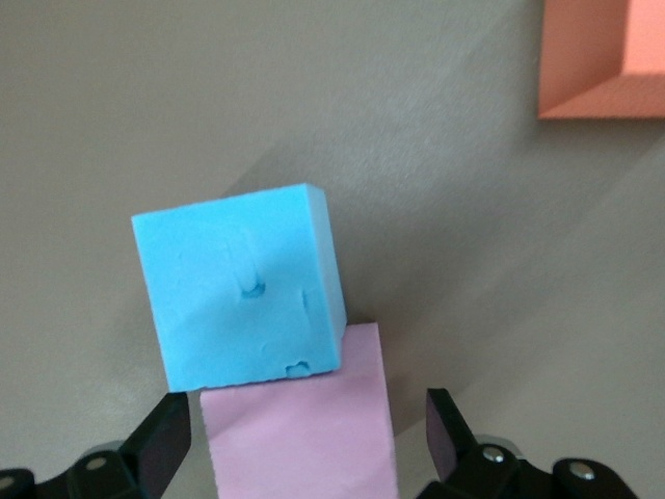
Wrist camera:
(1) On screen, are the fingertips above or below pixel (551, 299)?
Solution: below
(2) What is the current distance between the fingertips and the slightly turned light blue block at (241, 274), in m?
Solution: 0.063
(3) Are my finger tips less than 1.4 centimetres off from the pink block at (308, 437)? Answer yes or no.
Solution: no
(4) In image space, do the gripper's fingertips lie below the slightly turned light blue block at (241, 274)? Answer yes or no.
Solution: yes
